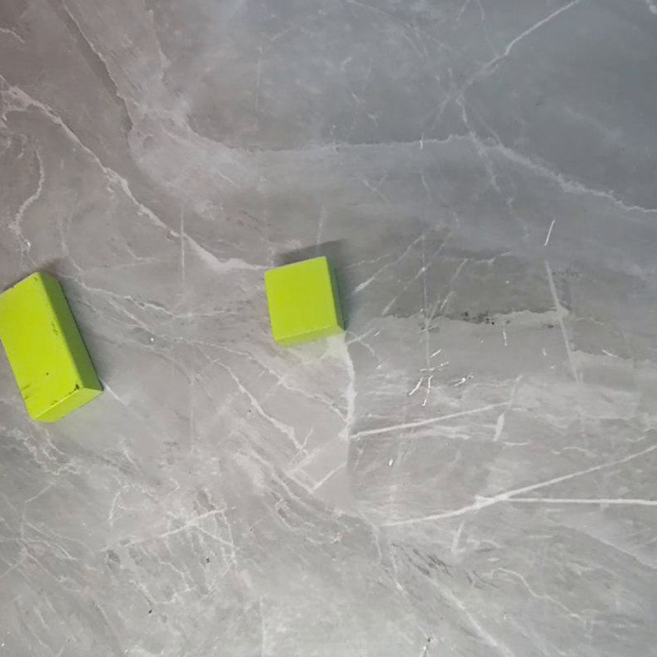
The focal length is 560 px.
To fit around the small cube located at (302,295), the fingers should spread 3.1 cm.
